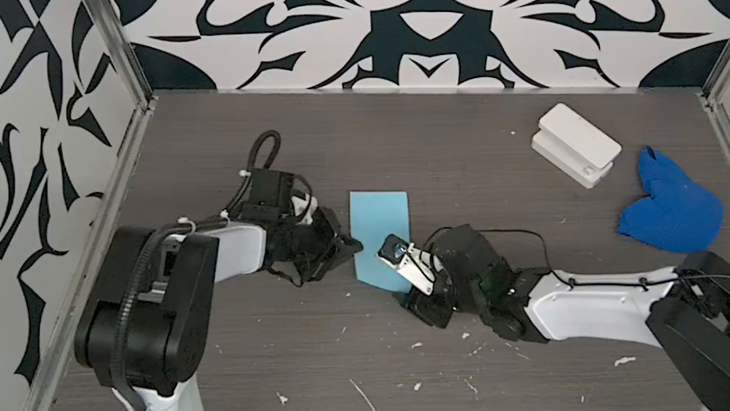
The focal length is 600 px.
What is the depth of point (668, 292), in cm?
53.1
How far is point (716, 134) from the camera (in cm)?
122.5
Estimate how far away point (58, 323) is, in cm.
97.8
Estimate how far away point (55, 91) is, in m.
0.99
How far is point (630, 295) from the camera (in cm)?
55.5
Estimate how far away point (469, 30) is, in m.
1.17
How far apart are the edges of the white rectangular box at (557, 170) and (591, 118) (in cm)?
11.2
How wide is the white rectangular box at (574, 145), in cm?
15.7
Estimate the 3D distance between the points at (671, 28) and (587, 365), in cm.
66.9
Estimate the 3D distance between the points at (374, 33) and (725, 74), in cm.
71.9
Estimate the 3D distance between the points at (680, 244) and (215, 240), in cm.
78.9
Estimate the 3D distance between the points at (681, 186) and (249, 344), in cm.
76.9
